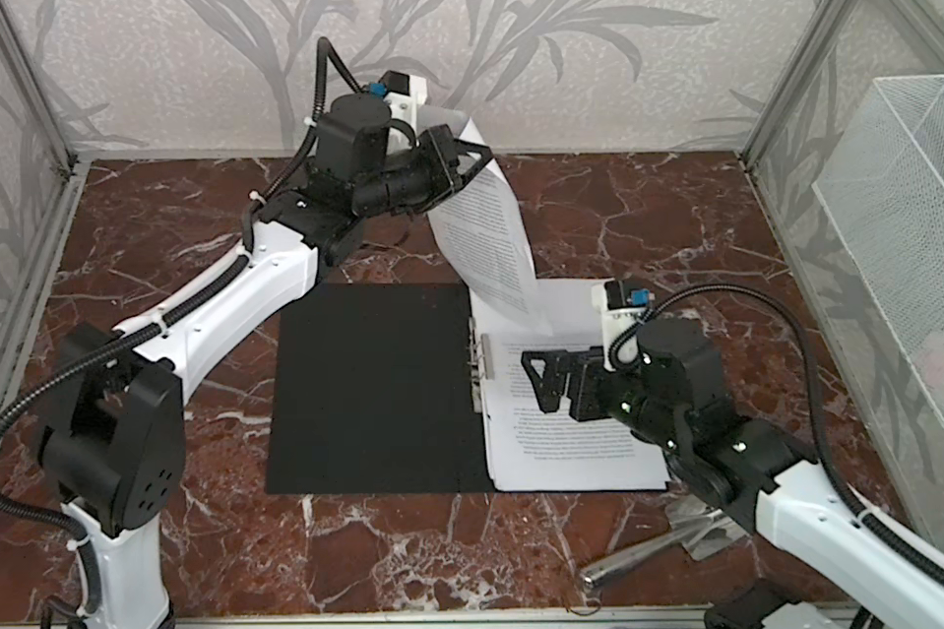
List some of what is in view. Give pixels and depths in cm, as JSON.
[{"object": "teal folder", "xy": [415, 424], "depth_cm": 93.0}]
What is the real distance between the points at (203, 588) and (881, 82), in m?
0.946
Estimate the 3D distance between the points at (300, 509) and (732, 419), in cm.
49.5
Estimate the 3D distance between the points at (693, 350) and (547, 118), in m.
0.689
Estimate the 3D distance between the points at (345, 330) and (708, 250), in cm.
57.8
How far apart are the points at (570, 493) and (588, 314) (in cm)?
25.8
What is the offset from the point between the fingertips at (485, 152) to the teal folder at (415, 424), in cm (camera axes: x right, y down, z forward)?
-7.2, 33.9, 12.1
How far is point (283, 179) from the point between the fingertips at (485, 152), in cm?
24.5
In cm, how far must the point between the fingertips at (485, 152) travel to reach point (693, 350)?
30.7
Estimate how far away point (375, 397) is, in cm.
95.9
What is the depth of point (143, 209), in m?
1.166
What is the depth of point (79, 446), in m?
0.503
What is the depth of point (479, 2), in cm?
106.2
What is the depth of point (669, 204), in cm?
118.3
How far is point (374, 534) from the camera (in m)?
0.848
